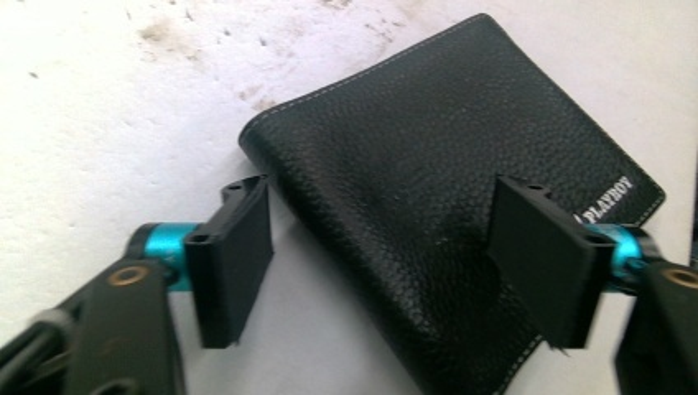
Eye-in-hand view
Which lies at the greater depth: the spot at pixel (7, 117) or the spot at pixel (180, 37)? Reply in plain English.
Seen from the camera, of the spot at pixel (7, 117) and the spot at pixel (180, 37) the further one is the spot at pixel (180, 37).
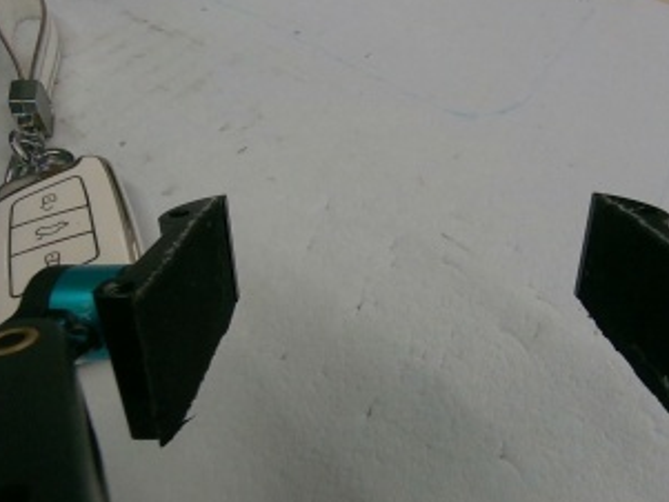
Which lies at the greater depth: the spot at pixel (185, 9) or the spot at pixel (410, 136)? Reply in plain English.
Seen from the camera, of the spot at pixel (185, 9) and the spot at pixel (410, 136) the further one is the spot at pixel (185, 9).
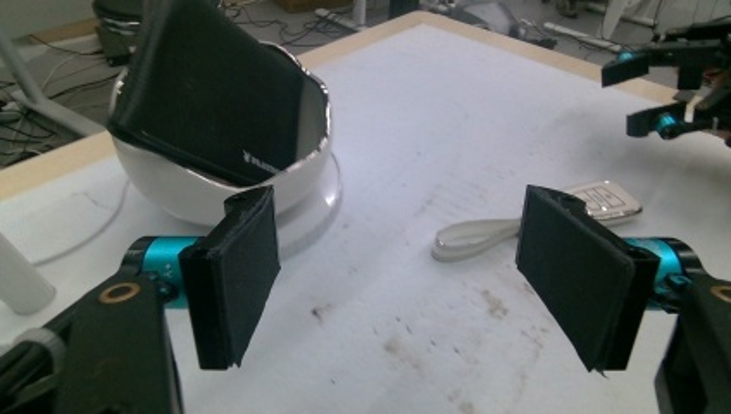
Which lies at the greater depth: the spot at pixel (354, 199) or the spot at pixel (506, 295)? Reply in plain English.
Seen from the camera, of the spot at pixel (354, 199) and the spot at pixel (506, 295) the further one is the spot at pixel (354, 199).
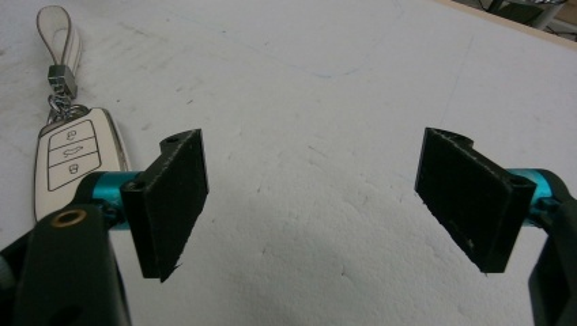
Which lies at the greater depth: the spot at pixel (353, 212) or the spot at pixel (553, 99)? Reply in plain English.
Seen from the camera, of the spot at pixel (353, 212) and the spot at pixel (553, 99) the further one is the spot at pixel (553, 99).
